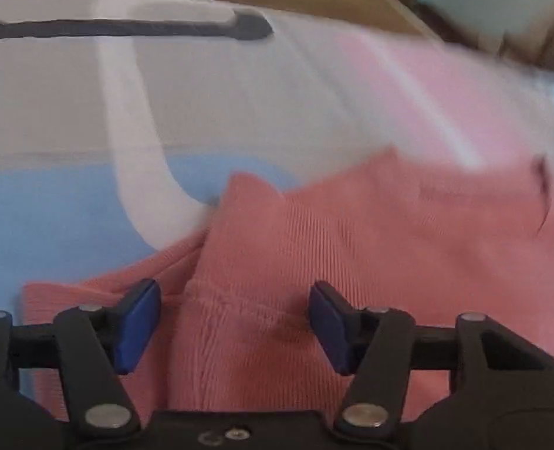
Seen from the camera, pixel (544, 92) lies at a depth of 45 cm.
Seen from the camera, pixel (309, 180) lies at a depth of 21 cm.
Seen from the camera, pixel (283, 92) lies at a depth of 26 cm.
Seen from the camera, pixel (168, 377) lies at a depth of 13 cm.
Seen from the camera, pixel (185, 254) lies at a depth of 16 cm.
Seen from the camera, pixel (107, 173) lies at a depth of 18 cm.
